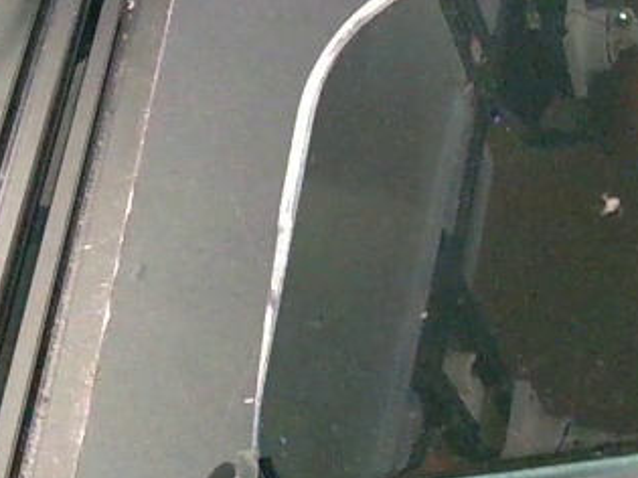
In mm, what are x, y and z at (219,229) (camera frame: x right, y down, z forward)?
(-45, -4, 363)

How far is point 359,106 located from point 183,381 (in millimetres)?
246

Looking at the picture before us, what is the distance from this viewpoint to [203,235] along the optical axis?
36.1 cm

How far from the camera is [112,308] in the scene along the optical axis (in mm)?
340

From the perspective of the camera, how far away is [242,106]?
1.279ft

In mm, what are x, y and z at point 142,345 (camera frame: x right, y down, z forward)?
(-74, 45, 337)

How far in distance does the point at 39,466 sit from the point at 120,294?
0.075 meters

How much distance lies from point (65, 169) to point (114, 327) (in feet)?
0.255

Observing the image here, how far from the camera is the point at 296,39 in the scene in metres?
0.411

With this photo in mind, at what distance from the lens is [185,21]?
1.320ft

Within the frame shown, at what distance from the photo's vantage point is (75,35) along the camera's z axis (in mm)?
386

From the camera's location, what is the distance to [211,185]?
37.0cm

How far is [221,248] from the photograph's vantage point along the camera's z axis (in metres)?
0.360

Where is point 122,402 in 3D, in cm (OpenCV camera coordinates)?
(-8.0, 6.6, 32.7)

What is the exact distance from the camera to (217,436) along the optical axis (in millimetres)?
329
